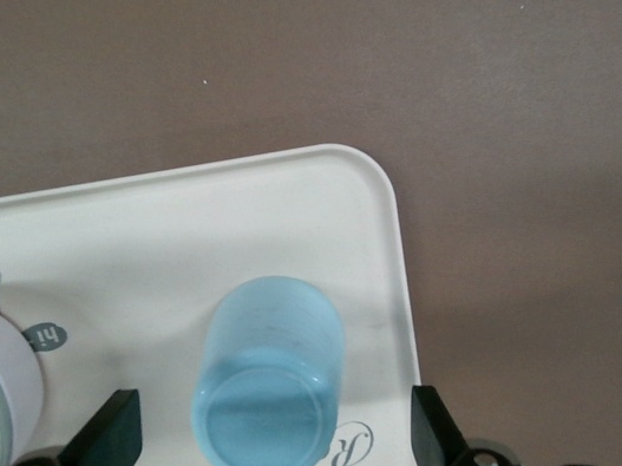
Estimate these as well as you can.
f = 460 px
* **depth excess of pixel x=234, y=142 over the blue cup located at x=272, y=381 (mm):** 74
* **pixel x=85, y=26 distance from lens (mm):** 230
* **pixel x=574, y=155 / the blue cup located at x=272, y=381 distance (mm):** 202
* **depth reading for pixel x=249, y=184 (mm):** 242
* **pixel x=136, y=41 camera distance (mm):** 232
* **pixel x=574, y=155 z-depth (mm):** 249
